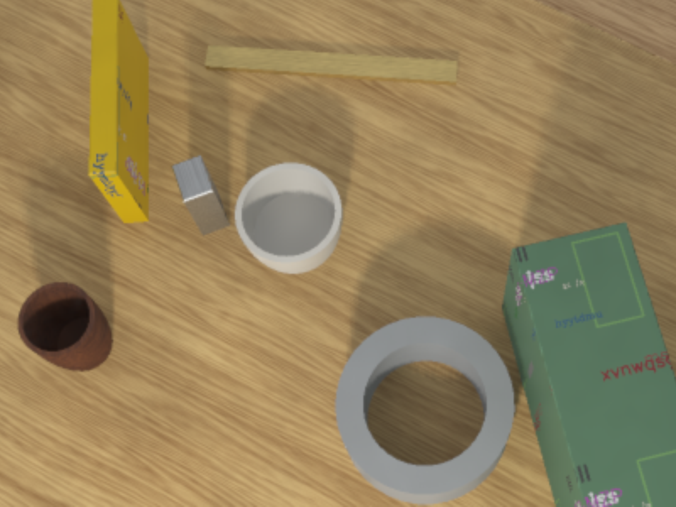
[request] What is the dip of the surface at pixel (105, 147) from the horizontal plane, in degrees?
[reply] 1
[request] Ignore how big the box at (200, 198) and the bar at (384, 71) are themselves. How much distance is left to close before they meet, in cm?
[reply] 9.5
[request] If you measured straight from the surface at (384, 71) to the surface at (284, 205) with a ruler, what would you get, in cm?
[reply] 12.3
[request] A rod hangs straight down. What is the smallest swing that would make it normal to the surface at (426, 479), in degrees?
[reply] 0
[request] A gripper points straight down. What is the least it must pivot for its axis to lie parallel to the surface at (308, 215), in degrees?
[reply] 90
